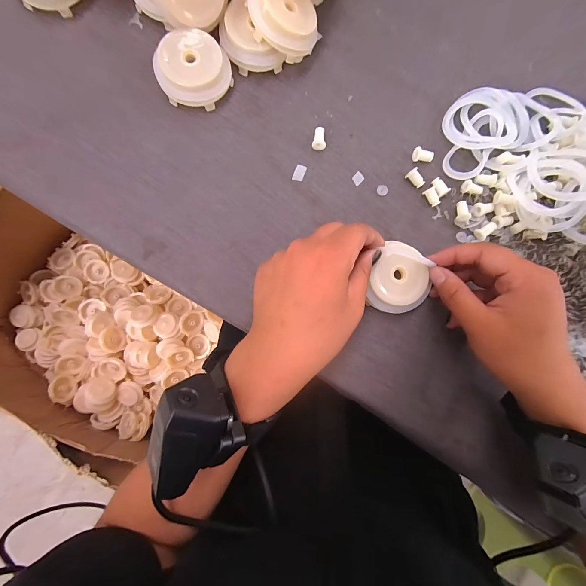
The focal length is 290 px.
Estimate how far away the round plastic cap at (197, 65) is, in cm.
22.8
